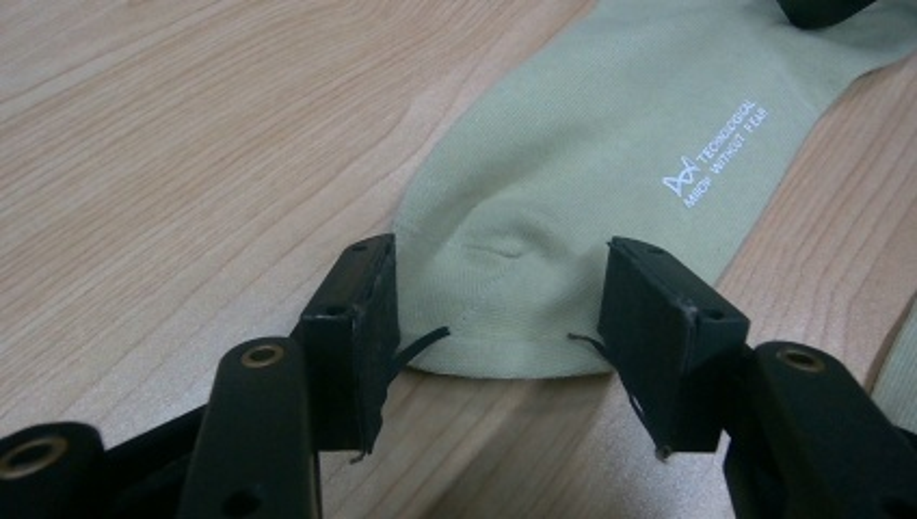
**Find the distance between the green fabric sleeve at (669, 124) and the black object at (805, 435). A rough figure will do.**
4 inches

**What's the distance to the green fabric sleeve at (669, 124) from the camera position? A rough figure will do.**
Roughly 5 inches.

